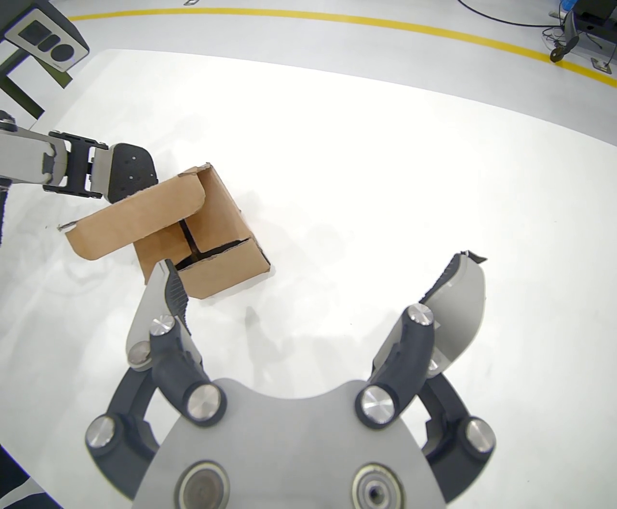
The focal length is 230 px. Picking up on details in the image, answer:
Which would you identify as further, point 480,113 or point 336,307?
point 480,113

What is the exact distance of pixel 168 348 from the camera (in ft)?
0.240

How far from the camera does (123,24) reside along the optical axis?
1827 millimetres

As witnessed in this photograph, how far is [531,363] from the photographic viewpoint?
18.4 cm

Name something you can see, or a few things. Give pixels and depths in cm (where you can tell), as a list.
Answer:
- counter [386,169]: 26.3 cm
- carton [218,243]

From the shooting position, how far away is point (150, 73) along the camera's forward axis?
0.376 metres

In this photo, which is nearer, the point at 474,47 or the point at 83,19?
the point at 474,47

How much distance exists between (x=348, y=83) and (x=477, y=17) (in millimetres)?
1896

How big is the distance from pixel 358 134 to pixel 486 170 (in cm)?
15.3

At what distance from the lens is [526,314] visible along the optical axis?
7.79 inches

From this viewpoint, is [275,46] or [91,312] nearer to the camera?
[91,312]

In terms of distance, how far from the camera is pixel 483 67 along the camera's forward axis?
1.120m

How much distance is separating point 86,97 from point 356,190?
49.8 centimetres

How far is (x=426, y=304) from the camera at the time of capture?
75 mm

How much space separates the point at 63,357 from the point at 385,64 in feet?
5.384

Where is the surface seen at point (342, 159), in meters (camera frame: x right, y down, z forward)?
(0.051, -0.101, 0.273)

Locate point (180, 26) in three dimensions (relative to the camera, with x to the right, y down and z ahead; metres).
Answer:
(-0.906, -1.669, 1.648)

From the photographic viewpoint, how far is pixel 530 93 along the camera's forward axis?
1.027m
